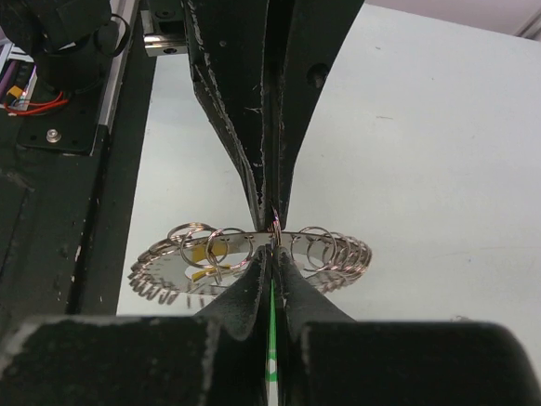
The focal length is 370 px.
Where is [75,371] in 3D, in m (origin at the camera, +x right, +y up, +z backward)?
(-0.017, -0.015, -0.031)

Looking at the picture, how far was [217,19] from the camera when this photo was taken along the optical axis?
0.101 m

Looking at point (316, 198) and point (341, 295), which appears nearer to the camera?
point (341, 295)

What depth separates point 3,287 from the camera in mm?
320

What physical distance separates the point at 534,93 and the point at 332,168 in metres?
0.434

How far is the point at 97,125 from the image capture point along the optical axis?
40.7 cm

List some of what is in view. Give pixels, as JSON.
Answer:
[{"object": "green tag", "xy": [272, 308]}]

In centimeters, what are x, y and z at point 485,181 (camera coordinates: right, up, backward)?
(30.3, 3.0, -50.5)

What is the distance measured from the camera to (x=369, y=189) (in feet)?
1.494

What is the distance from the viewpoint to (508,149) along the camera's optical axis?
543mm

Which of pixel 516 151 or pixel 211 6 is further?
pixel 516 151

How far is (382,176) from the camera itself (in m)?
0.469

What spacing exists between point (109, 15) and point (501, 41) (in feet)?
2.187

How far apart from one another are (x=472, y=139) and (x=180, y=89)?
423 millimetres

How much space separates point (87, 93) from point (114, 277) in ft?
0.706

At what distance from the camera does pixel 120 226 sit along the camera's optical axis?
37.5cm

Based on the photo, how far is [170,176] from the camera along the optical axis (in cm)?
40.6

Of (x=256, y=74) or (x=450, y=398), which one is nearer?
(x=450, y=398)
